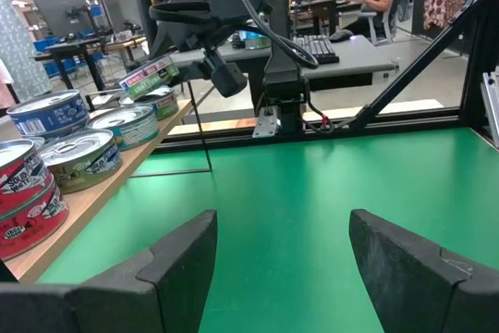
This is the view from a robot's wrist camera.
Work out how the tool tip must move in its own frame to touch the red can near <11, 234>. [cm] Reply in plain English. Head 19 cm left, 6 cm down and 8 cm forward.
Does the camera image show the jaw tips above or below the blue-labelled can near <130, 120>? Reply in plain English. In the camera image, the jaw tips are below the blue-labelled can near <130, 120>.
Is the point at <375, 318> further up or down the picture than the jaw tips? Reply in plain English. The point at <375, 318> is further down in the picture.
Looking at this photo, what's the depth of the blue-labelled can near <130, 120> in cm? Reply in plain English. Its depth is about 36 cm.
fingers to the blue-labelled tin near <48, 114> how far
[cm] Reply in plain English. The gap is 37 cm.
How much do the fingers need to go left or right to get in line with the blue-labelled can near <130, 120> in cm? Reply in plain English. Close to 16 cm left.
